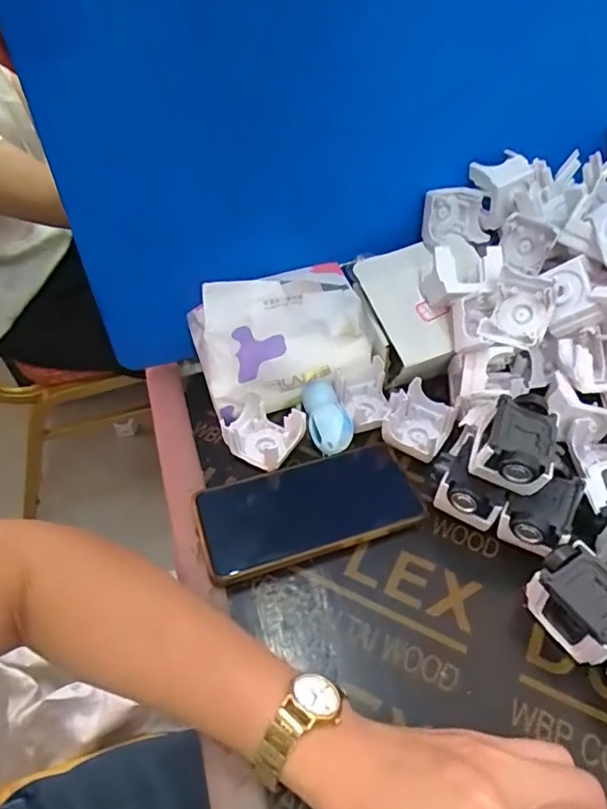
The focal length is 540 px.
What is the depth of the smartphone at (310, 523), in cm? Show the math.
Opposite edges: (201, 543), (411, 487)
True size across the line of sight ≈ 16.2 cm
Apparent size = sqrt((411 - 201)^2 + (543 - 487)^2) = 217 px
Distance = focal length * true size / apparent size = 540 * 16.2 / 217 = 40.3 cm
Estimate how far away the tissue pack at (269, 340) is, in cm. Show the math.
Opposite edges: (199, 361), (365, 312)
True size across the line of sight ≈ 14.9 cm
Apparent size = sqrt((365 - 199)^2 + (361 - 312)^2) = 173 px
Distance = focal length * true size / apparent size = 540 * 14.9 / 173 = 46.5 cm
